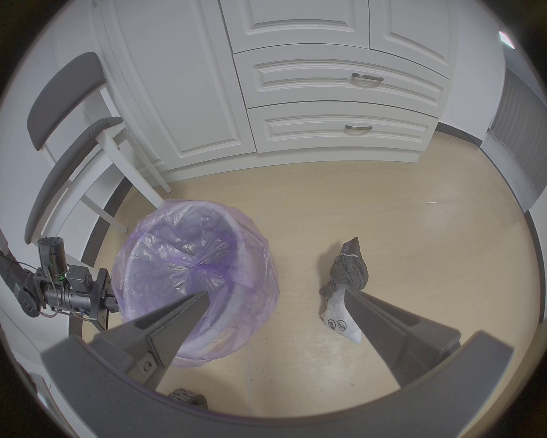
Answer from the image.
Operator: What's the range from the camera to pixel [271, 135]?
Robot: Close to 20.1 in.
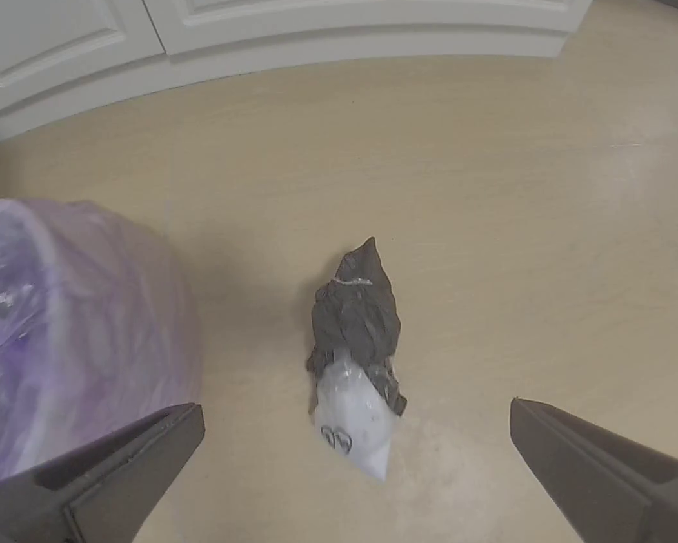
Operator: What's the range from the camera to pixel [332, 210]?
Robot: Close to 17.8 in.
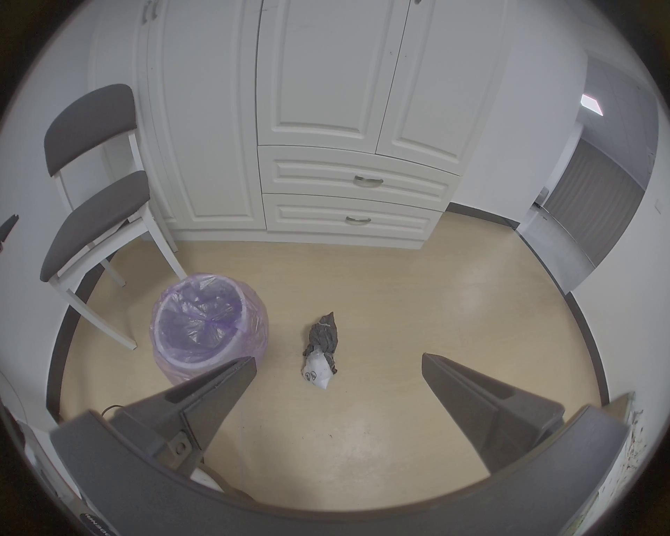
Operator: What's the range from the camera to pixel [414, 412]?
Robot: Close to 17.4 in.
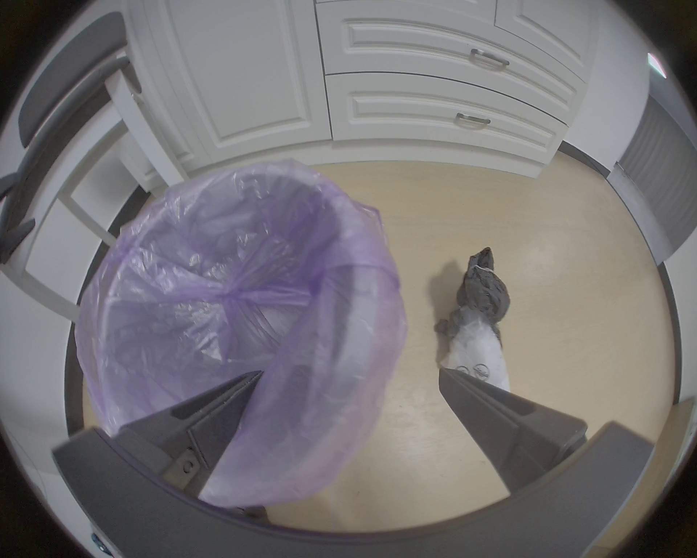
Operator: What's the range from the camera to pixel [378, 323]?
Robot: Close to 2.9 in.
